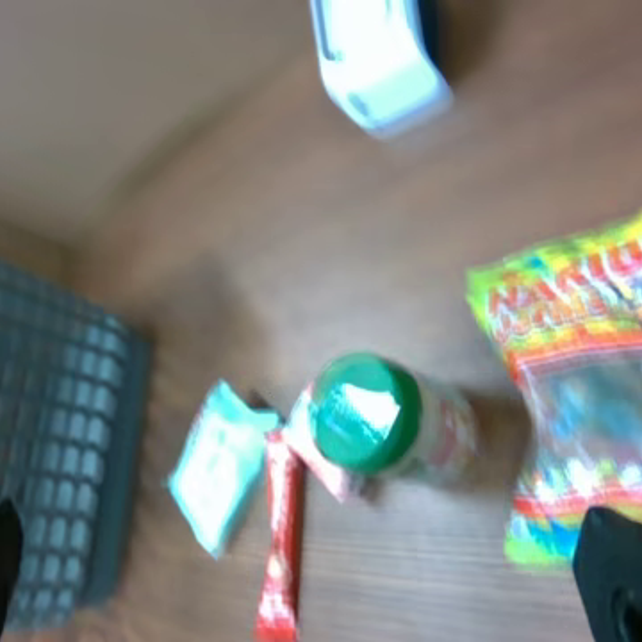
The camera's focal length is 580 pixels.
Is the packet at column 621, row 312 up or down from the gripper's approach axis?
down
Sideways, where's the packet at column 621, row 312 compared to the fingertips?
right by 0.158 metres
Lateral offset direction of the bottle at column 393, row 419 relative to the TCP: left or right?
right
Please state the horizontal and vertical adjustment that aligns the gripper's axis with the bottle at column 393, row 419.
right by 0.049 metres, down by 0.102 metres
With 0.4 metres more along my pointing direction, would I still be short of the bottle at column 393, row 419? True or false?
false
